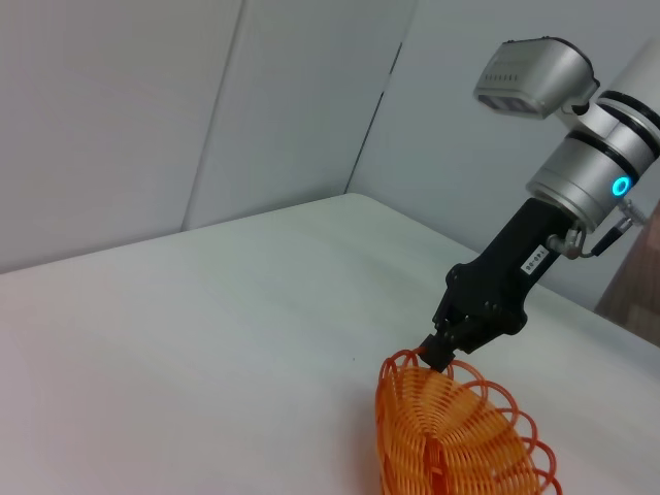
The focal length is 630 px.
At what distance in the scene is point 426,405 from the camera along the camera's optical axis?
419 millimetres

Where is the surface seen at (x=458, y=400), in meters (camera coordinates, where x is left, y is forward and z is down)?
(-0.090, 0.422, 0.101)

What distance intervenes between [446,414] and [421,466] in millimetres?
44

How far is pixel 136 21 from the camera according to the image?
46.3 centimetres

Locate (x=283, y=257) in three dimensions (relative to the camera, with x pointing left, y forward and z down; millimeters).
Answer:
(42, 660, 7)

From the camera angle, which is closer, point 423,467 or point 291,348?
point 423,467

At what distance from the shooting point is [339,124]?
858 millimetres

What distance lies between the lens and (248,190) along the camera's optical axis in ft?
2.362

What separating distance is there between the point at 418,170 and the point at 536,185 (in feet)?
1.804

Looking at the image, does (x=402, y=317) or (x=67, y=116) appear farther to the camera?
(x=402, y=317)

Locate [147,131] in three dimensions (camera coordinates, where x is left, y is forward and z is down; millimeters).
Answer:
(147, 529, -100)

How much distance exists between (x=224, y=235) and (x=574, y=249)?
1.209ft

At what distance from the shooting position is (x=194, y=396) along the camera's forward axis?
41.5 cm

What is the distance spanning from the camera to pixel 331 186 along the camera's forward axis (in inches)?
36.68

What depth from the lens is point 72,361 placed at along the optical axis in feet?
1.333

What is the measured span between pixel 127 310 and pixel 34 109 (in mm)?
156

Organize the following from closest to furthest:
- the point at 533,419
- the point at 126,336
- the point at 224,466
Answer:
1. the point at 224,466
2. the point at 126,336
3. the point at 533,419

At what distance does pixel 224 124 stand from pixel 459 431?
0.368 m

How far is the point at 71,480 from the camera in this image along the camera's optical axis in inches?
12.83

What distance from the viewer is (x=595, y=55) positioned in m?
0.808

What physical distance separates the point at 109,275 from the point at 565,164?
0.352 meters

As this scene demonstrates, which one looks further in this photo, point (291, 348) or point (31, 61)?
point (291, 348)

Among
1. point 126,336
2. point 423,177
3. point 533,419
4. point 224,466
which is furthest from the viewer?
point 423,177
